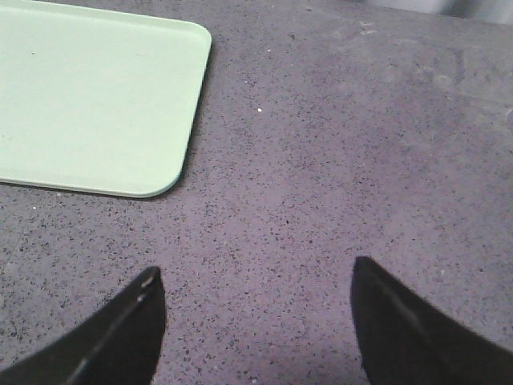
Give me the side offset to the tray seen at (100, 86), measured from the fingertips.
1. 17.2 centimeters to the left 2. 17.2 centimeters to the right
1

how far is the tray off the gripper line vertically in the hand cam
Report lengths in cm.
1.8 centimeters up

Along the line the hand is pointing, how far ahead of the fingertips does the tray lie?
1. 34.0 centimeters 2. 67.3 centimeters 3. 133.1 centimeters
1

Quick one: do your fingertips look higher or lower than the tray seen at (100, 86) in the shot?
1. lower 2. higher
1

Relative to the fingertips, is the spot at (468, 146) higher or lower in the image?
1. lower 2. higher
2

